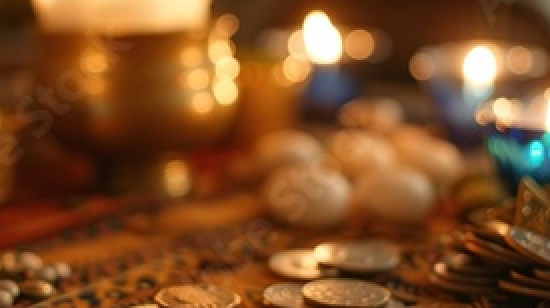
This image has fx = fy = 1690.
Quick one: depth of the pile of gold coins at 513,265 in inches? Round it. Answer in a sentence. From the lens, the pile of gold coins at 513,265 is about 19 inches away.
how wide the blue candle holder at 475,81 is in inches? Round it. Answer in a sentence. A gripper closing on the blue candle holder at 475,81 needs an opening of about 2 inches.
What's the depth of the blue candle holder at 475,81 in this frame in inches? Round it. Answer in a sentence. The depth of the blue candle holder at 475,81 is 27 inches.
